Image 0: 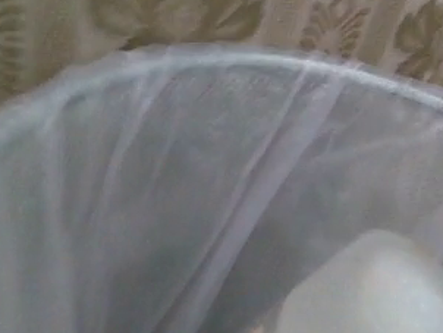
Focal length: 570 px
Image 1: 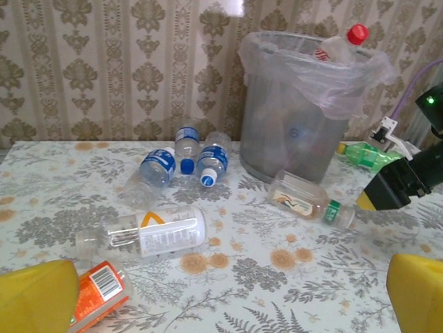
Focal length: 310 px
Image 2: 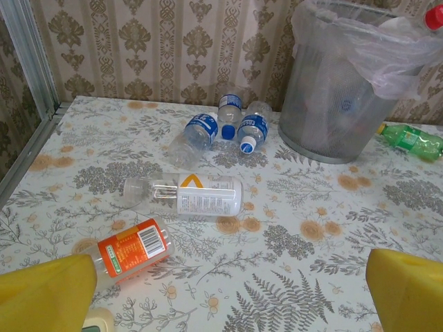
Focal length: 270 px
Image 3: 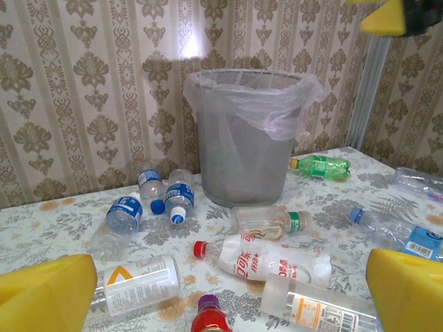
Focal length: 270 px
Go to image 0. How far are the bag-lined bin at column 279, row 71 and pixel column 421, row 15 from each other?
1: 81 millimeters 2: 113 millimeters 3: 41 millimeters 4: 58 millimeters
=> 1
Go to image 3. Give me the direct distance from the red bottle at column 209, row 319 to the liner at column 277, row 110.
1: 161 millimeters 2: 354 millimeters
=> 2
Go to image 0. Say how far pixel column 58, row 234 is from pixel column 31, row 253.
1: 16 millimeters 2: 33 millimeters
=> 1
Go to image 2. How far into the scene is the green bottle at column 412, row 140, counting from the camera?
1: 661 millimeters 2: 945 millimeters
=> 1
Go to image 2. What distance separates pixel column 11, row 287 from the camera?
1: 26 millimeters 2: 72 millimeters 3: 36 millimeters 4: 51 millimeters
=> 2
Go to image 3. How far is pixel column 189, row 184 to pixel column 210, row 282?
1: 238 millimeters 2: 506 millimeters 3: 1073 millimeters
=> 1
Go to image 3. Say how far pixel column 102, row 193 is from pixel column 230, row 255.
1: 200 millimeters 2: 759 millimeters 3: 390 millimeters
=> 3
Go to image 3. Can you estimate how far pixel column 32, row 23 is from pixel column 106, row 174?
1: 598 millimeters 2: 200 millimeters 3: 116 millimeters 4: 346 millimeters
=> 4
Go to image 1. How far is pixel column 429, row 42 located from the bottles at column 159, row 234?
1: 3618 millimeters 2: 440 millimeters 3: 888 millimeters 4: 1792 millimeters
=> 3
